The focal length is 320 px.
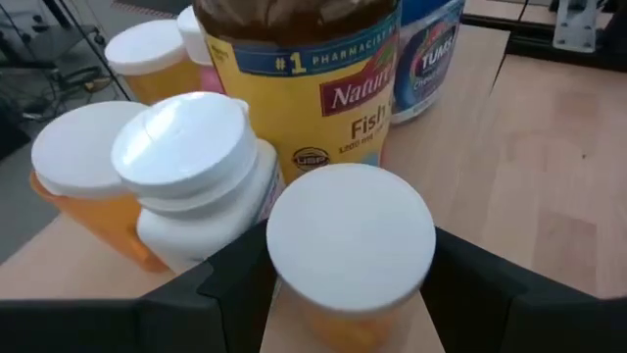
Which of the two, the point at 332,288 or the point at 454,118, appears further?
the point at 454,118

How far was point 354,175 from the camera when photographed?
9.3 centimetres

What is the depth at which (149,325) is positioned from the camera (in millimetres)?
39

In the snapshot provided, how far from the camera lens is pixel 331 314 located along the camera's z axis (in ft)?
0.25

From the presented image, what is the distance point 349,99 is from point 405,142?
95mm

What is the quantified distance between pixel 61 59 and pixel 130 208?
9.684 ft

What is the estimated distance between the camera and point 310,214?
0.284ft

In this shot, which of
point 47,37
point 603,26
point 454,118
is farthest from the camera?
point 47,37

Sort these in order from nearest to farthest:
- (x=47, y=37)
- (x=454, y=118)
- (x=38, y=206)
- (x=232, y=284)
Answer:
(x=232, y=284) → (x=454, y=118) → (x=38, y=206) → (x=47, y=37)

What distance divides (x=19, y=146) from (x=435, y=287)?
2.41m

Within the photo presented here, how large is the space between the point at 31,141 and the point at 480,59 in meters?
2.35

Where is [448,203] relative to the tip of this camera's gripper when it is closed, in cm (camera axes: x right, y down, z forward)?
(5.8, -0.7, 5.4)

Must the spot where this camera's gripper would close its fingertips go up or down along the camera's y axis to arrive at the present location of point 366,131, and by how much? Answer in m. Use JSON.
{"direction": "up", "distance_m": 0.038}

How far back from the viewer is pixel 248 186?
0.10 m

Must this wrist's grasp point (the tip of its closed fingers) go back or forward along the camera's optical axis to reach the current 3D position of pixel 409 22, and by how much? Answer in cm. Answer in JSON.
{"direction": "forward", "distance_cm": 3.6}

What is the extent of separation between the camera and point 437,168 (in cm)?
17.8

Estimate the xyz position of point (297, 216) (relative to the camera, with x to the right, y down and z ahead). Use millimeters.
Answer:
(-5, 10, 87)

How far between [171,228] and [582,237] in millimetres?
356

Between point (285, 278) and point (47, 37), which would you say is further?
point (47, 37)

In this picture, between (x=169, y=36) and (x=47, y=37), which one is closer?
(x=169, y=36)

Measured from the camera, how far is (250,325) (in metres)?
0.08

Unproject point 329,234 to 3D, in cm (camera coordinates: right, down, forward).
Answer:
(0.4, 1.4, 8.3)

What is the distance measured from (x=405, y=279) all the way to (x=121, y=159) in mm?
82

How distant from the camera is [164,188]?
0.272 feet

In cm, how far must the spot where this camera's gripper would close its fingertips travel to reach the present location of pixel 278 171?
3.4

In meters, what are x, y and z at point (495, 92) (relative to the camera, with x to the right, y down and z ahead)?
(0.248, -0.120, 0.435)

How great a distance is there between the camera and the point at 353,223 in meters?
0.08
